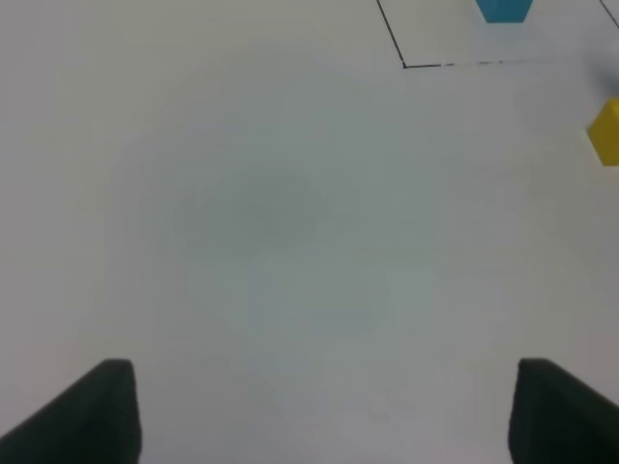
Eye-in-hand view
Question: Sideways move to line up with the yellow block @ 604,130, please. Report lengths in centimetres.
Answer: It comes to 22.8 cm right.

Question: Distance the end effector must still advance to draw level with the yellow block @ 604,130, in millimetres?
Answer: 359 mm or so.

